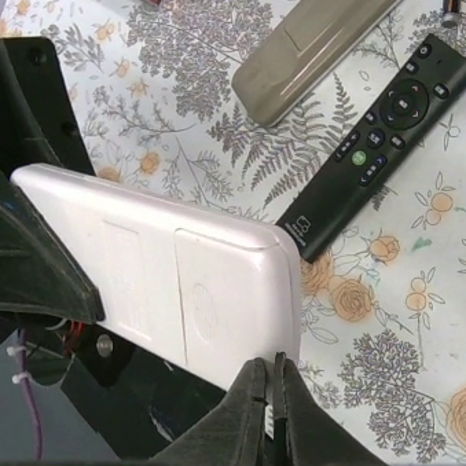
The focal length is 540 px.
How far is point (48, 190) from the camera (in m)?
0.19
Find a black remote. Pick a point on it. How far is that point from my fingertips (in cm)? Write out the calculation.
Where the fingertips would meet: pixel (270, 372), depth ≈ 14.9 cm
Black remote: pixel (435, 76), depth ≈ 30.8 cm
Forward = object depth − fingertip depth = 30.8 − 14.9 = 15.9 cm
Right of the fingertips ≈ 9.3 cm
Down from the fingertips ≈ -14.9 cm
Distance = √(forward² + right² + down²) = √(15.9² + 9.3² + (-14.9)²) = 23.7 cm
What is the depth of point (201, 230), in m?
0.14
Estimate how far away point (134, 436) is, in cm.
45.9
